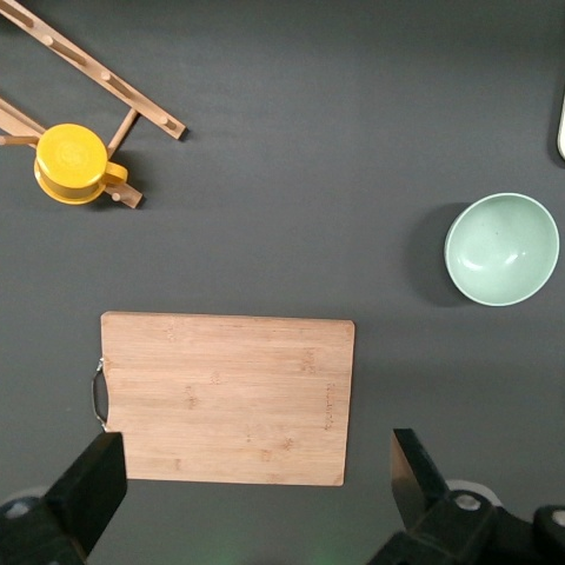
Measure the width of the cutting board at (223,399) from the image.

32.4 centimetres

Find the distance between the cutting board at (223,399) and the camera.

61.3 centimetres

